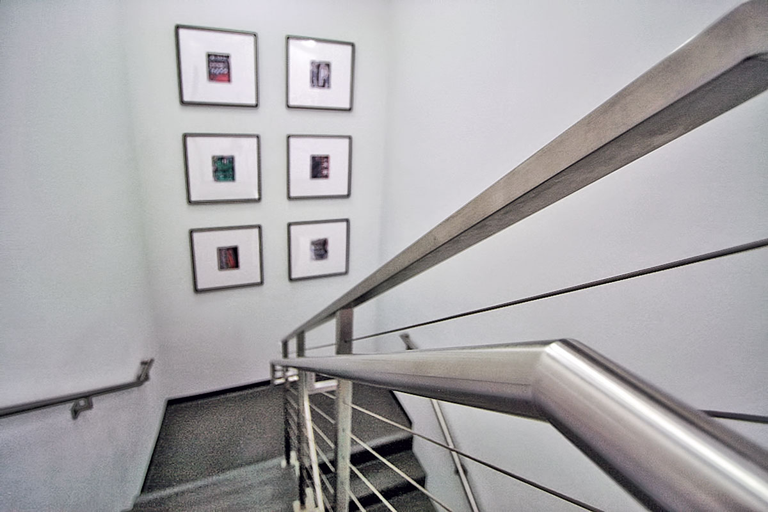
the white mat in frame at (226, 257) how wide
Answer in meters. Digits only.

0.5

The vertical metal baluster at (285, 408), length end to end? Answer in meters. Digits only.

0.8

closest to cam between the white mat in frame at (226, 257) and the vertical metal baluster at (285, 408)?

vertical metal baluster

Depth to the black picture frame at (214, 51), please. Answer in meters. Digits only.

3.4

